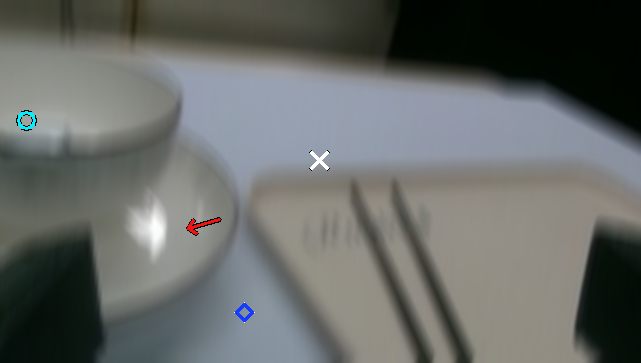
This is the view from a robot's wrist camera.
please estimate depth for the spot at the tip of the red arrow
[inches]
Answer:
9.9 inches
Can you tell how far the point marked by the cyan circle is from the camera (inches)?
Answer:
9.7 inches
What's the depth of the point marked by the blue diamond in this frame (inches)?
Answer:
9.0 inches
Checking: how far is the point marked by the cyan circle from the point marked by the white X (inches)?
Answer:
8.0 inches
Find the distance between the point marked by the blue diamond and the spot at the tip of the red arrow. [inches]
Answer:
2.1 inches
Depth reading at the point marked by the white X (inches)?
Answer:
15.2 inches
